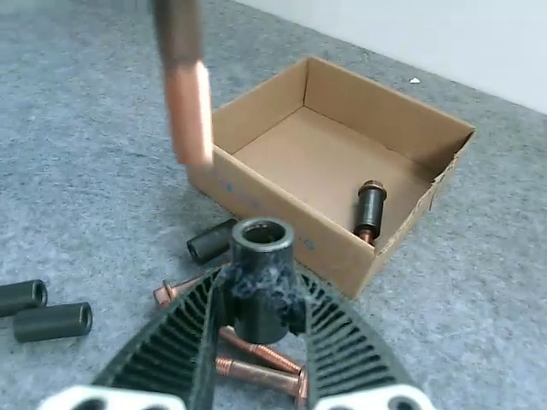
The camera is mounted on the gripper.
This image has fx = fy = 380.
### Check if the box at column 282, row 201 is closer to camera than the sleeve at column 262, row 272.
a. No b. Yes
a

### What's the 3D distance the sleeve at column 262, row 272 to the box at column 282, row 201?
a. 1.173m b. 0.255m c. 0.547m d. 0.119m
d

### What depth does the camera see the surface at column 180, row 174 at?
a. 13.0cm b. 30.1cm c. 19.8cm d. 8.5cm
b

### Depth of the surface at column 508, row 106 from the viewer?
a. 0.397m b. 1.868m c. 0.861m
a

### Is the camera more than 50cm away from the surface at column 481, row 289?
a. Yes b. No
b

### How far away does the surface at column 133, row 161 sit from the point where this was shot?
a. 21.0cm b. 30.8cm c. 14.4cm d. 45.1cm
b

